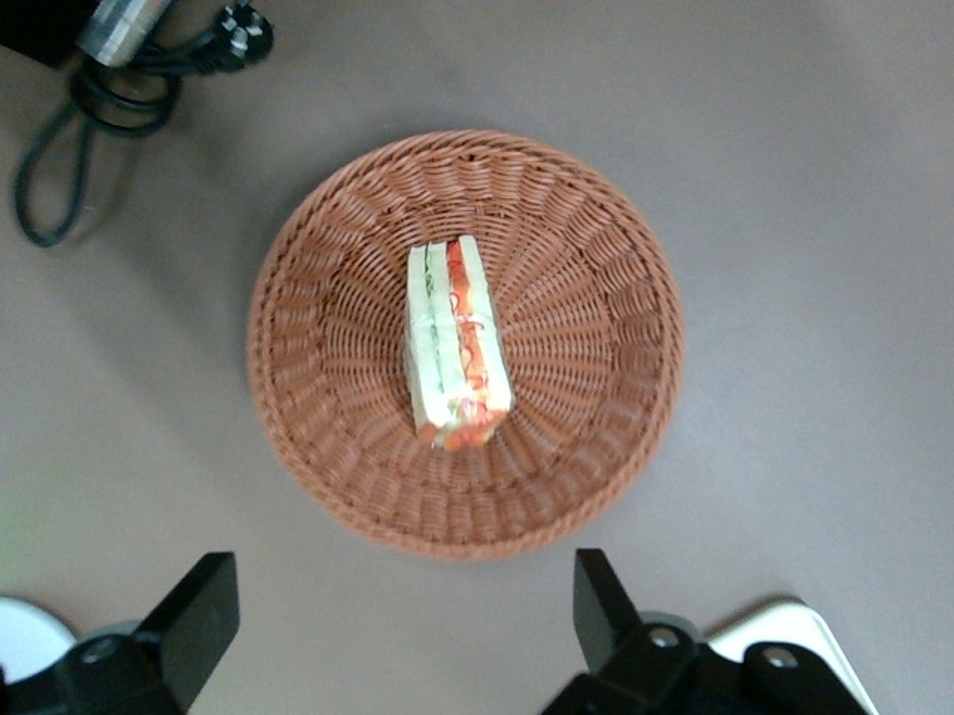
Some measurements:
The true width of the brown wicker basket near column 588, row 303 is 11.4 inches.
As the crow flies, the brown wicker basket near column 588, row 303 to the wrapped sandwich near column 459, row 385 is 5.5 inches.
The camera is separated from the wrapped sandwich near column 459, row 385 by 13.2 inches.
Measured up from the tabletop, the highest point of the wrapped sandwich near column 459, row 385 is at 4.7 inches.
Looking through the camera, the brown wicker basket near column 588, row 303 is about 16.7 inches away.
